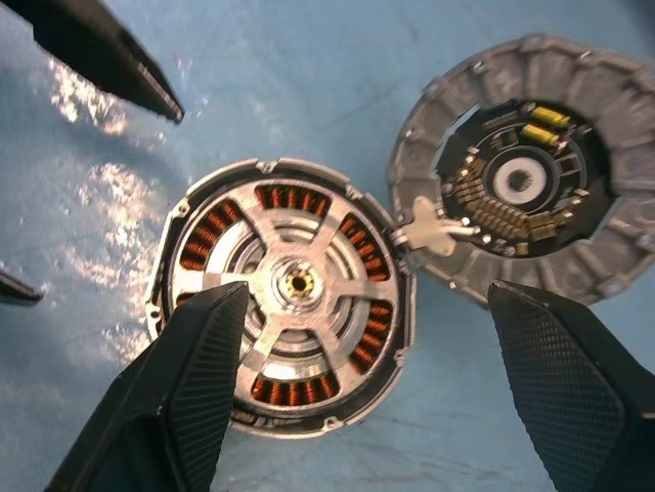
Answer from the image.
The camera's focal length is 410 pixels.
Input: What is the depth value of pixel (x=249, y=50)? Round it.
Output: 9 in.
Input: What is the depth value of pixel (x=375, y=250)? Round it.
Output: 6 in.
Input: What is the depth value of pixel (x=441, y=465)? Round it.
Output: 8 in.
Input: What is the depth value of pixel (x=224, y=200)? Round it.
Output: 6 in.
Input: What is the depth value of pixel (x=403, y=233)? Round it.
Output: 6 in.
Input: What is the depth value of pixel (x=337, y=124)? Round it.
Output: 9 in.
